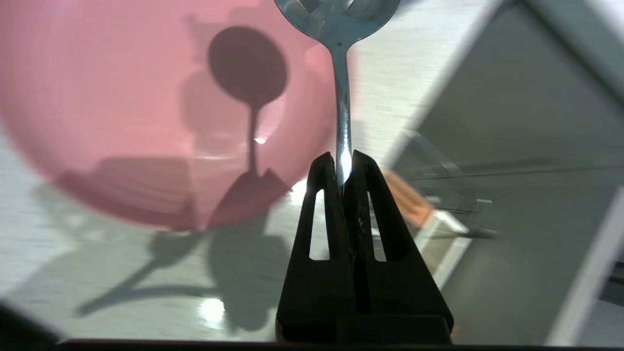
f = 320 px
Which is further into the scene, point (148, 63) or point (531, 319)?
point (531, 319)
Which is further into the scene, point (259, 233) or point (541, 111)?
point (541, 111)
Which is further into the scene, point (516, 132) or point (602, 43)?
point (516, 132)
